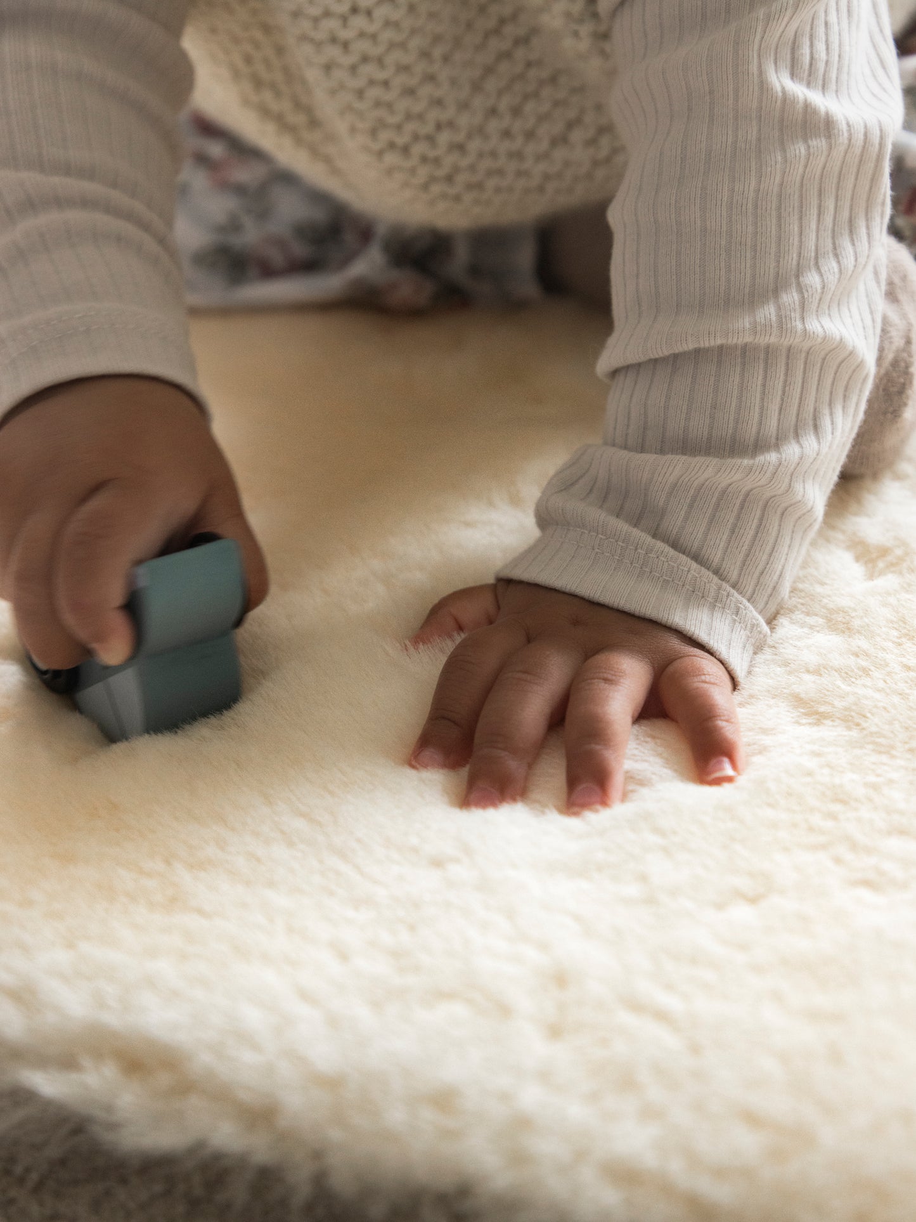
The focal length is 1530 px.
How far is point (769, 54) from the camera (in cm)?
35.8
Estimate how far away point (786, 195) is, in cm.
35.7
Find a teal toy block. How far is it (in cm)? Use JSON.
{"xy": [167, 644], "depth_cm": 33.3}
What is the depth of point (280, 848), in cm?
29.7
